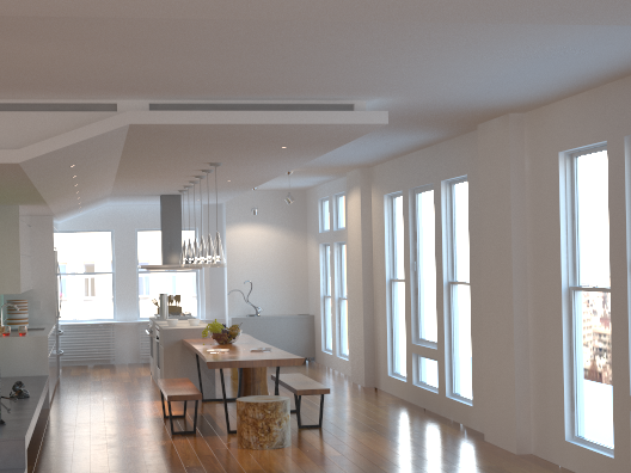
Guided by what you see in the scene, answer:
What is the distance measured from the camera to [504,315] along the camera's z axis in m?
8.62

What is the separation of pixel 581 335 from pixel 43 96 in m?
4.14

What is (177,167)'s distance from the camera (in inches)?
411

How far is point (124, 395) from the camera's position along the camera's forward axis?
12.6m

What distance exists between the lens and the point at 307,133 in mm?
7912

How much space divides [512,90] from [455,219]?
3.24 m

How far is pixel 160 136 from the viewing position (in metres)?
7.88

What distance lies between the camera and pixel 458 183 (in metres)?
10.3

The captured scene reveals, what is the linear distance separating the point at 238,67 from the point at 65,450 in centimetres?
429

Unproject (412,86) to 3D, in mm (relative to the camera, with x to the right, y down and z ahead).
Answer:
(638, -985, 7036)

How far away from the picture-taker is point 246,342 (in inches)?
453

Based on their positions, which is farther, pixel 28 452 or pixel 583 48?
pixel 28 452

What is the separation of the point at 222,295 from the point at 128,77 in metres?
10.9

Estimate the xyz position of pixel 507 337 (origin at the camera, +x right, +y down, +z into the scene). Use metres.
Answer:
(1.54, 0.81, 8.57)

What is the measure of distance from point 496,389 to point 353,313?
4867mm

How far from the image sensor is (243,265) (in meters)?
16.7

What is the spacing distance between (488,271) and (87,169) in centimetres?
356

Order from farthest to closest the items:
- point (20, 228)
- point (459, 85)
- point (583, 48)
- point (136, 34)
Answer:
point (20, 228), point (459, 85), point (583, 48), point (136, 34)

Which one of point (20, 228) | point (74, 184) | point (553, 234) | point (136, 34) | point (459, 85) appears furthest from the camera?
point (20, 228)

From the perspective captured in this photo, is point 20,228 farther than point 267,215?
No

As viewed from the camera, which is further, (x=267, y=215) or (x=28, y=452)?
(x=267, y=215)

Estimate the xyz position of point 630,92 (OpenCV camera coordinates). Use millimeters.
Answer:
(2003, -915, 6866)

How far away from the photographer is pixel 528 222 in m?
8.44
